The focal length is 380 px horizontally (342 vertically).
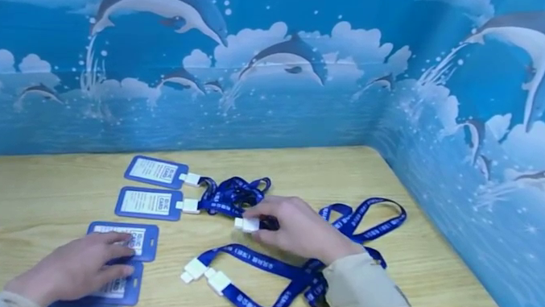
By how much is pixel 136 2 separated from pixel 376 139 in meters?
0.597

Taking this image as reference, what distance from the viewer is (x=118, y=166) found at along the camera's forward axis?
0.695m

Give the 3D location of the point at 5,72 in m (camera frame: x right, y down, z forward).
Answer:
(-0.394, -0.128, 0.496)

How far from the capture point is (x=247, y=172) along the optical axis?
0.751 metres

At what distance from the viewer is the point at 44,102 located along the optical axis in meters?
0.564

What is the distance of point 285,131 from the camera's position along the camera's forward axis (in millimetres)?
786

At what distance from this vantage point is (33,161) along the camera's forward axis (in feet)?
2.175

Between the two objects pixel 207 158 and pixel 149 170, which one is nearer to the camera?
pixel 149 170

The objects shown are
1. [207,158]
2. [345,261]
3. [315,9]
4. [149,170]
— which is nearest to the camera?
[345,261]

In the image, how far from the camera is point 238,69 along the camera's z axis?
610mm

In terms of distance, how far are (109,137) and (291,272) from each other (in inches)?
15.69

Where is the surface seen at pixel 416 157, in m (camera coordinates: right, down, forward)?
(0.255, 0.005, 0.765)

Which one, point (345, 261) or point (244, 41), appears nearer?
point (345, 261)

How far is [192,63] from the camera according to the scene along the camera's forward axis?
57.8 cm

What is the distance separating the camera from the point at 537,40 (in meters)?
0.553

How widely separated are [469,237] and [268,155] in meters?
0.356

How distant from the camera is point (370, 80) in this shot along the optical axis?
711mm

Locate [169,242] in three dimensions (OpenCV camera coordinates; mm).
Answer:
(-161, 154, 602)

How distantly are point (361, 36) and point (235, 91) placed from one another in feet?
0.729

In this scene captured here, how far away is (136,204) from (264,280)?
0.796ft

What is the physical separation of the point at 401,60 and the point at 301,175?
0.950ft

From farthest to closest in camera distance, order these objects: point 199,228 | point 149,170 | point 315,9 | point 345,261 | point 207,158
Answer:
point 207,158 → point 149,170 → point 199,228 → point 315,9 → point 345,261

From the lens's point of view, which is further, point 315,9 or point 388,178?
point 388,178
